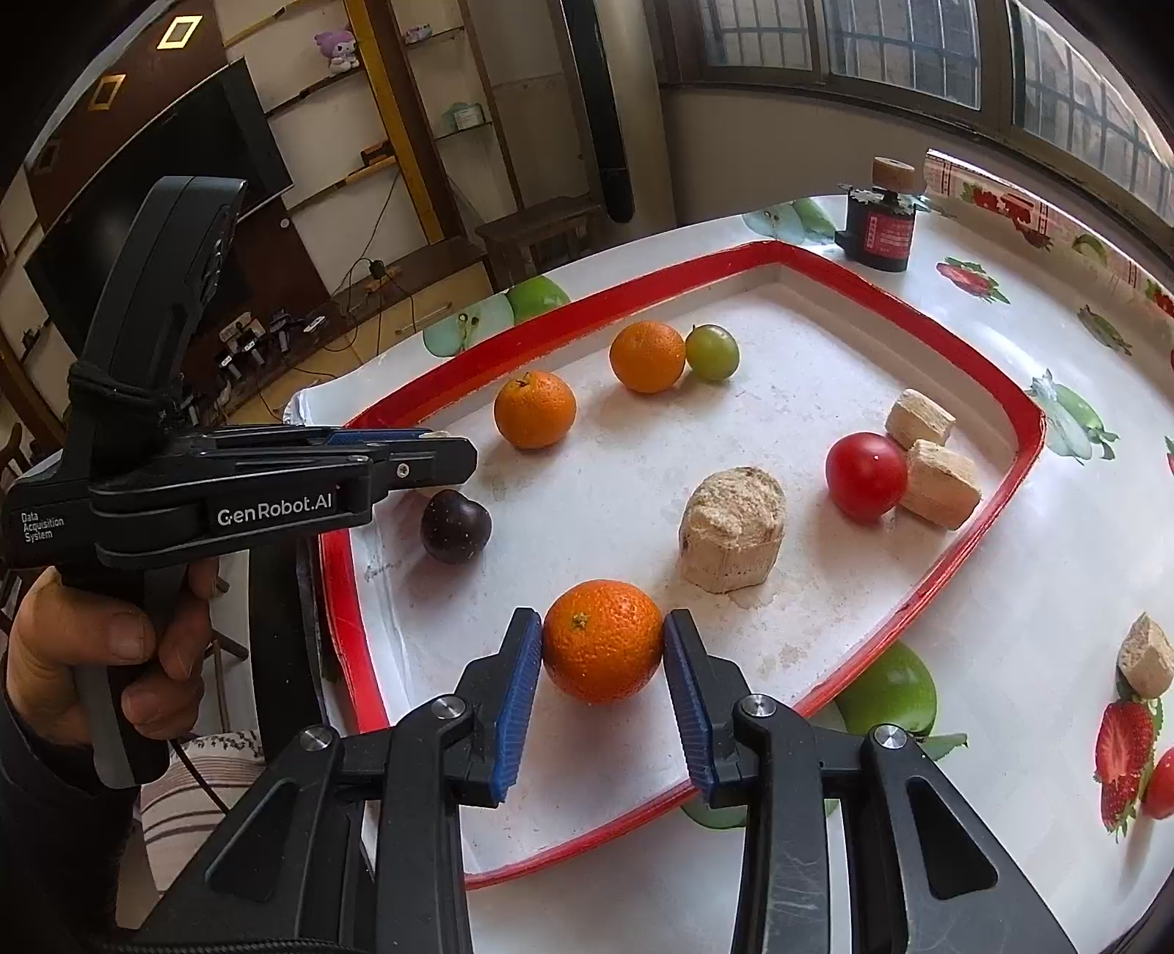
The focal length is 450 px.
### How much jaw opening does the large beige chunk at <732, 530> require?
0.033 m wide.

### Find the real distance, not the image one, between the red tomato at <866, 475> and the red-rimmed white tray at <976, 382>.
Just about 0.117 m.

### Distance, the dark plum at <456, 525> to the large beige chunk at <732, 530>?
Around 0.095 m, point to point.

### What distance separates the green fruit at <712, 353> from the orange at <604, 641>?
About 0.144 m, straight-line.

